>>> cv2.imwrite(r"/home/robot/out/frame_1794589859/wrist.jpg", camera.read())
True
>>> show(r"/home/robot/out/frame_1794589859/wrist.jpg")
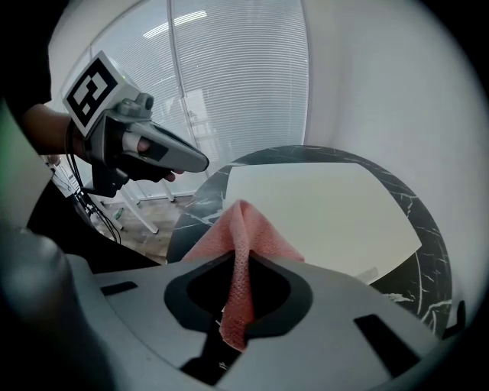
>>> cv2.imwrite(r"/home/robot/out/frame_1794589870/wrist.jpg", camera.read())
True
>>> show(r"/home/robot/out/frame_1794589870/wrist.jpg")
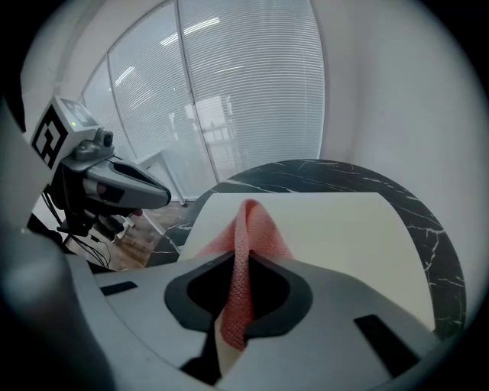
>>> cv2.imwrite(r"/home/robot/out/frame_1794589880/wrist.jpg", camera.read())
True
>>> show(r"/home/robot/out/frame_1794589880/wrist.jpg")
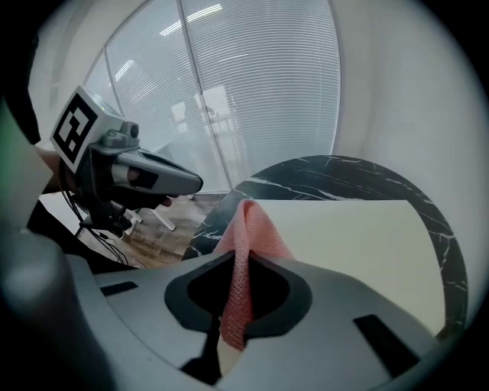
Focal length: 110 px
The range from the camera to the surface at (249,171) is 120.4 cm.
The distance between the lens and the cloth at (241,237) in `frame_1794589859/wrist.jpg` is 10.8 cm.
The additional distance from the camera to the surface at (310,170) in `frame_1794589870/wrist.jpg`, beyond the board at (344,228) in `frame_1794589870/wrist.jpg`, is 23.6 cm.
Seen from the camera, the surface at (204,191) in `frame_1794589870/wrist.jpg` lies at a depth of 139.4 cm.
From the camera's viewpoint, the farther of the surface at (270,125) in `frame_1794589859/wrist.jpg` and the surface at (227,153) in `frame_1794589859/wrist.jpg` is the surface at (227,153) in `frame_1794589859/wrist.jpg`.
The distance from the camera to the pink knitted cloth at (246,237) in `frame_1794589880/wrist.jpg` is 10.8 cm.
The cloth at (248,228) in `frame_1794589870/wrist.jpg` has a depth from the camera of 12.0 cm.
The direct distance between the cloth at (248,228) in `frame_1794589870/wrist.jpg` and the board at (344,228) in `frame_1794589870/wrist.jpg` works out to 12.6 cm.
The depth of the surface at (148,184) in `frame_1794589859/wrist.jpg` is 132.4 cm.
